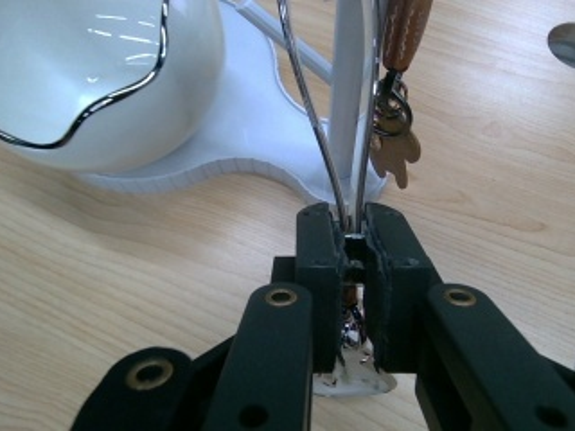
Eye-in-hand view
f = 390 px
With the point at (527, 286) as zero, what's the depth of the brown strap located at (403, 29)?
-9.4cm
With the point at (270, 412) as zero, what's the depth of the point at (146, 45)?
19.2cm
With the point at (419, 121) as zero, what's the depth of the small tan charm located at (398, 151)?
-7.5cm
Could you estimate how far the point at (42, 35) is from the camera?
23.5cm
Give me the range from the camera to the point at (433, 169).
24.4cm
